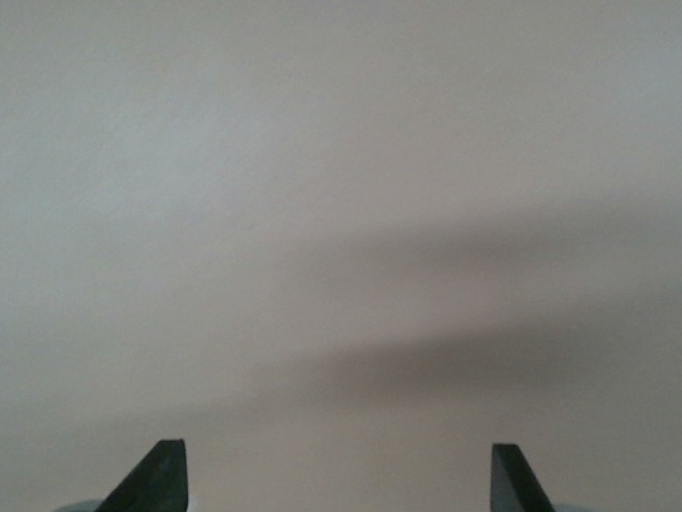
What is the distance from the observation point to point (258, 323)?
0.984 feet

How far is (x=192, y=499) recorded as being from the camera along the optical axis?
314 millimetres

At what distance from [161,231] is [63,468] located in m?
0.155

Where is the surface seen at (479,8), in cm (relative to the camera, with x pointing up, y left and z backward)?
(13.3, -7.5, -27.5)

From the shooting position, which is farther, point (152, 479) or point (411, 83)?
point (411, 83)

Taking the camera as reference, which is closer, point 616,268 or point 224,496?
point 616,268

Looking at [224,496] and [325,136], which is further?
[224,496]

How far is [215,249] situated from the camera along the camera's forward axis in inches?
11.65

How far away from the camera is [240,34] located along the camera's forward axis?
282 mm

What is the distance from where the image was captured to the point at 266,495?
12.29 inches

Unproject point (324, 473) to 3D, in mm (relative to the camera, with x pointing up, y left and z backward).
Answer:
(-130, 10, -309)

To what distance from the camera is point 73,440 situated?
0.313 metres

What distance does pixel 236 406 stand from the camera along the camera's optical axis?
1.005ft

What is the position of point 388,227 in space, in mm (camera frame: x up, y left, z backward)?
(16, -27, -291)

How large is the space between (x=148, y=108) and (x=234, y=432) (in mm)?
189

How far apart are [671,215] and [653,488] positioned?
0.168 meters

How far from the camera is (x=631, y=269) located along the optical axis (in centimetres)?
28.8

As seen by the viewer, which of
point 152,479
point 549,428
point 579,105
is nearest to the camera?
point 152,479

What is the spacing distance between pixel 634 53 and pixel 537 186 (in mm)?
89

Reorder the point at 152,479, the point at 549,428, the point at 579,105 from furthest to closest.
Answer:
the point at 549,428 → the point at 579,105 → the point at 152,479

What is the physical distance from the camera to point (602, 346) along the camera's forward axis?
294 millimetres

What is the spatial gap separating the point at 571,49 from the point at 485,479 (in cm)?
25.3
